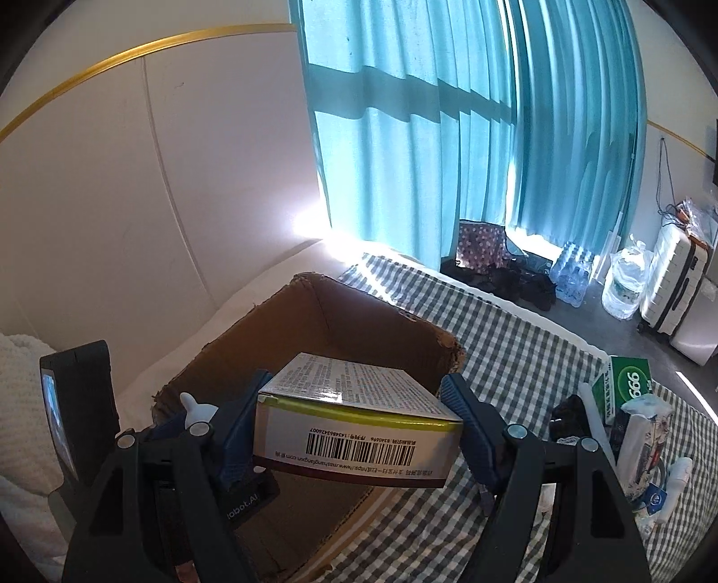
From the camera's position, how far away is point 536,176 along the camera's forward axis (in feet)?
4.720

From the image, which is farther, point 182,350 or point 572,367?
point 182,350

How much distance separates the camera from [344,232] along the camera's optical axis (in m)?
0.851

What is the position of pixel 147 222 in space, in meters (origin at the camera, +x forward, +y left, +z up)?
(0.368, 0.369, 0.137)

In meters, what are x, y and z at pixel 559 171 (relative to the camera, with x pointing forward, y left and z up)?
(1.300, -1.310, 0.843)

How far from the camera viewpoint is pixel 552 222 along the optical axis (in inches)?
60.05

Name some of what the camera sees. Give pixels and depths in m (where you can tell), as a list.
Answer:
- green packet [628, 386]
- tissue pack [642, 431]
- grey checked cloth [516, 350]: 0.361 m
- white suitcase [673, 278]
- cardboard box [314, 314]: 0.371 m
- carton [359, 426]: 0.079 m

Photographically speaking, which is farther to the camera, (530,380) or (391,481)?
(530,380)

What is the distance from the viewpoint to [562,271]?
1.182 metres

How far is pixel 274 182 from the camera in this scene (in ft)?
1.697

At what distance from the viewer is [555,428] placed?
0.258 meters

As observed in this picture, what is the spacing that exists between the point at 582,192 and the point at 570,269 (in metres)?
0.628

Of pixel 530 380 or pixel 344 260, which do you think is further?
pixel 344 260

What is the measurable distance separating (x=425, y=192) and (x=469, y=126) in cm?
53.2

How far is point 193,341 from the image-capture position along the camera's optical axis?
48.5 cm

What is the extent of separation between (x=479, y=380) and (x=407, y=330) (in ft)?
0.527

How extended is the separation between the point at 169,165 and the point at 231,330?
33.1cm

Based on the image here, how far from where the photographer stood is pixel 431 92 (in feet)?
2.477
